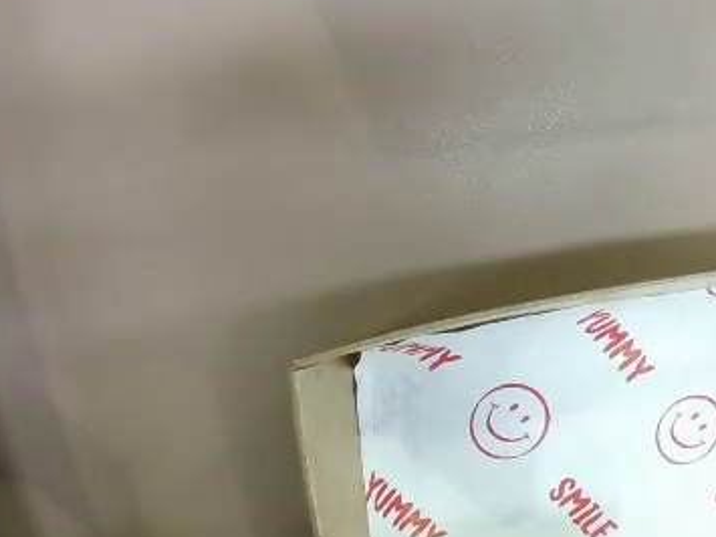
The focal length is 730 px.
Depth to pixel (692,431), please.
16.1 cm.

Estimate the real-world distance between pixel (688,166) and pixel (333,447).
9.7 cm.

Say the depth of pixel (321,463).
13.7 cm.

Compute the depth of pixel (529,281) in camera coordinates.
15.3 cm.

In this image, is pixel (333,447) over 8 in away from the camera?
No.

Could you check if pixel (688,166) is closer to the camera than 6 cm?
No.

